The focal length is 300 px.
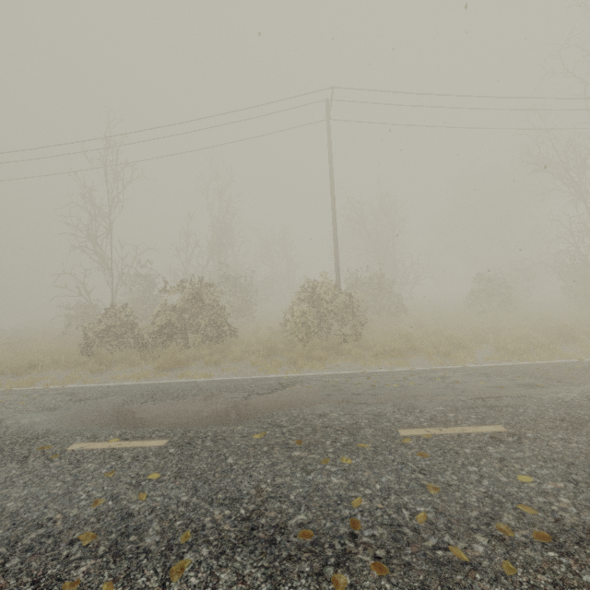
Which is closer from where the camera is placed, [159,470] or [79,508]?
[79,508]

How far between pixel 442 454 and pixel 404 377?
10.9 feet

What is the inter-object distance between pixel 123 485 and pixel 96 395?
447 cm

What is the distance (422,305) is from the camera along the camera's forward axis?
2541 cm

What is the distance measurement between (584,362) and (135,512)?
9.96 m

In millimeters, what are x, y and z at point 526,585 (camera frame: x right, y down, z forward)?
(1679, 2107, 2137)

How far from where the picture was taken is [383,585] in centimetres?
220

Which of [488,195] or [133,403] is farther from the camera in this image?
[488,195]

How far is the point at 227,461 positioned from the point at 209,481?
40cm

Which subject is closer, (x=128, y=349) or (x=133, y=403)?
(x=133, y=403)

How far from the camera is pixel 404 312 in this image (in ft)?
61.0

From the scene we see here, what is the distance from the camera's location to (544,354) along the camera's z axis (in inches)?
349

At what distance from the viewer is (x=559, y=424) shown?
14.0ft

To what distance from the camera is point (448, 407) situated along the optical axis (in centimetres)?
511

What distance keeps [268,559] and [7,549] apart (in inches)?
96.2

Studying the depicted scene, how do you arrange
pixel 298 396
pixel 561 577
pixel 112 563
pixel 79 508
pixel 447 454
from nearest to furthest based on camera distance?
pixel 561 577 < pixel 112 563 < pixel 79 508 < pixel 447 454 < pixel 298 396

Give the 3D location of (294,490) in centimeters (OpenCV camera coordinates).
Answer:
(-1, 215, 324)

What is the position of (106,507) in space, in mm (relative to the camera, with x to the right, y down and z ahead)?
(-2025, 2282, 3168)

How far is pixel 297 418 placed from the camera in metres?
5.01

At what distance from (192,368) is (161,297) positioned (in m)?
14.4

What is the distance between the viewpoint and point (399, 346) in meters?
10.2

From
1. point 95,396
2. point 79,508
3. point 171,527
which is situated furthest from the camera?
point 95,396
